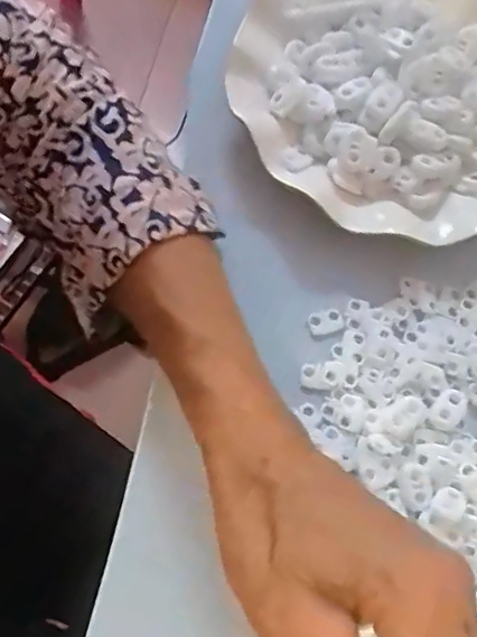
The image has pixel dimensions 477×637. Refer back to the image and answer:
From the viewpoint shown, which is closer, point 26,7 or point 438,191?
point 26,7

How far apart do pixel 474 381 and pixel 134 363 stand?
33.64 inches

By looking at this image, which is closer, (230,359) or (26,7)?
(230,359)

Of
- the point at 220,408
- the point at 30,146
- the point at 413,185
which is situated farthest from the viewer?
the point at 413,185

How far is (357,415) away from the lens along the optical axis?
309mm

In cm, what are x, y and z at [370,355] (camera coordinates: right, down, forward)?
(6.6, 1.9, 32.1)

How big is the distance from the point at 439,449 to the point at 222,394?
132mm

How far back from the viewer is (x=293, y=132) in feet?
1.15

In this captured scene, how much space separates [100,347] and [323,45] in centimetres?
86.2

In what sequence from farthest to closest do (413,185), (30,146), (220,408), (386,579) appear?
(413,185) → (30,146) → (220,408) → (386,579)

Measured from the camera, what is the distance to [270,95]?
1.172 feet

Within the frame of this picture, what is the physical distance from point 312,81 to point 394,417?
187 mm

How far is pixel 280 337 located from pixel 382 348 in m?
0.05

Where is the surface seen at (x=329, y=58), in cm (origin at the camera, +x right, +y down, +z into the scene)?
(5.0, -14.0, 36.3)

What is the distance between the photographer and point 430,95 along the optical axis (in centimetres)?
35.6

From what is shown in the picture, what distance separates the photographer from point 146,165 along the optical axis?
0.29m

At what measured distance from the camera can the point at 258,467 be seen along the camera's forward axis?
213mm

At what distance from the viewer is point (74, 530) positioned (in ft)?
1.58

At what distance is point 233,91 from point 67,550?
34.9cm

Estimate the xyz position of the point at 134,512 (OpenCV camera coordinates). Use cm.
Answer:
(-4.5, 8.5, 27.4)

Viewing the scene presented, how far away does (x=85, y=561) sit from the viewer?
482 millimetres

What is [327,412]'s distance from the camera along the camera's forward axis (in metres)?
0.31

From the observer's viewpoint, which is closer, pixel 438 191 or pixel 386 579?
pixel 386 579
